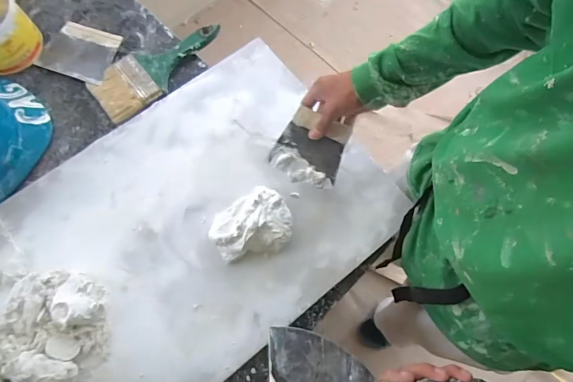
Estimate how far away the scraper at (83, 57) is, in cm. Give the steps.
Edge pixels: (48, 41), (112, 62)
Real span parallel to the image plane ≈ 11.7 cm
Apparent span = sqrt((112 - 48)^2 + (62 - 41)^2) = 67 px
Focal length ≈ 390 px
Depth = focal length * real span / apparent span = 390 * 11.7 / 67 = 68.1 cm
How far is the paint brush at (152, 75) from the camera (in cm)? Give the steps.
Edge pixels: (100, 106), (218, 25)
Real span parallel to the image plane ≈ 24.5 cm
Apparent span = sqrt((218 - 100)^2 + (106 - 25)^2) = 143 px
Depth = focal length * real span / apparent span = 390 * 24.5 / 143 = 66.8 cm
